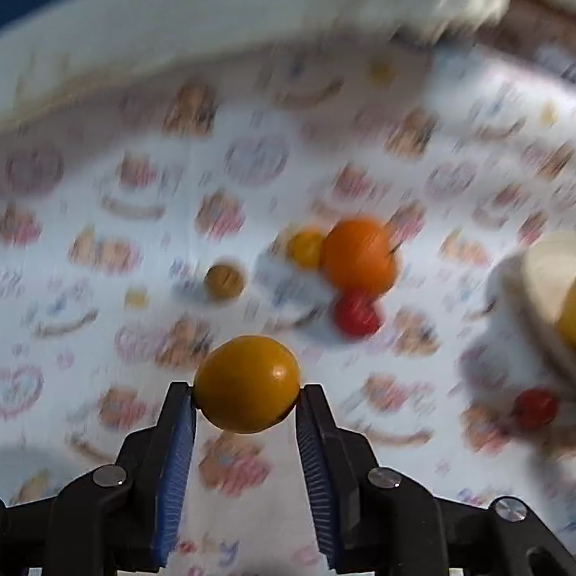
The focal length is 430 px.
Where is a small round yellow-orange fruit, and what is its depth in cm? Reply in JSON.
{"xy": [247, 383], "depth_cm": 11.0}
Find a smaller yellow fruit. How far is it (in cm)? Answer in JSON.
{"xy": [306, 248], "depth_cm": 26.4}
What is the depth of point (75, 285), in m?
0.257
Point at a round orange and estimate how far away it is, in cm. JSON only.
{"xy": [359, 255], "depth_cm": 23.3}
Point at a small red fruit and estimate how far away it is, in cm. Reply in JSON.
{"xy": [357, 313], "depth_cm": 22.3}
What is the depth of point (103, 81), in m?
0.161
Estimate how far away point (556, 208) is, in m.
0.288
